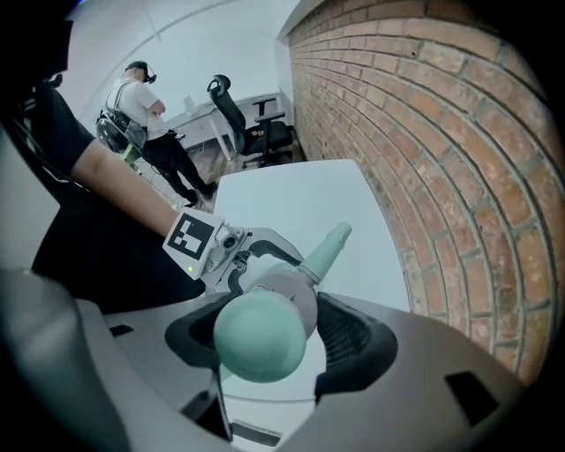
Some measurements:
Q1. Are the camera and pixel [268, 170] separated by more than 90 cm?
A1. no

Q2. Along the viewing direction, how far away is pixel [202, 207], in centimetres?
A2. ~144.9 cm

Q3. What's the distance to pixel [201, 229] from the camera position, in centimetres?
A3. ~17.2 cm

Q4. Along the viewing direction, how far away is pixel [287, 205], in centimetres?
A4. ~44.0 cm

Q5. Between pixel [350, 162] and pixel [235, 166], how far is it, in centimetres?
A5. ~158.3 cm

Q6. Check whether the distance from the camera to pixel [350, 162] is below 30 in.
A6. yes

